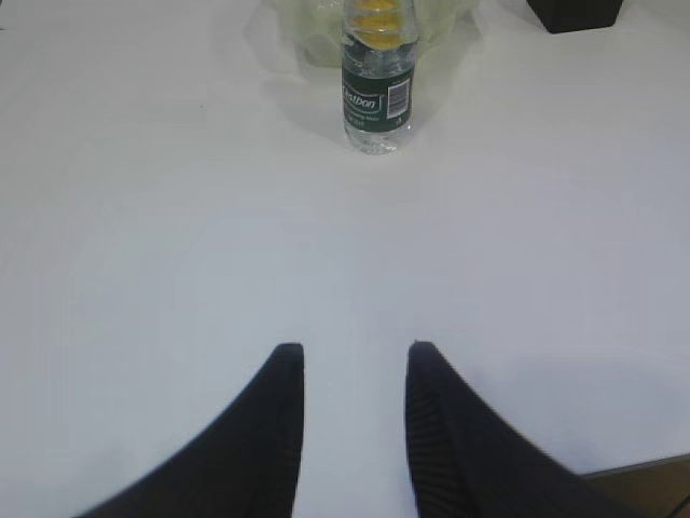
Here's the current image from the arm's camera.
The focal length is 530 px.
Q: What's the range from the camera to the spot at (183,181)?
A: Approx. 45.7 cm
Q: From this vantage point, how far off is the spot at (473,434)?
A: Approx. 8.1 cm
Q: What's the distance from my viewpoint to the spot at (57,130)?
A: Approx. 50.6 cm
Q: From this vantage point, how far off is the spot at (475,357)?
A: Approx. 34.9 cm
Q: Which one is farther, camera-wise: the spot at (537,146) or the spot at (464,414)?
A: The spot at (537,146)
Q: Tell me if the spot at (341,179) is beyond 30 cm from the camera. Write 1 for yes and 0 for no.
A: 1
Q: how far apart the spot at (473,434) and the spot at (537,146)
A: Approx. 42.9 cm
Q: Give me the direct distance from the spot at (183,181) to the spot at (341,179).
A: Approx. 13.6 cm
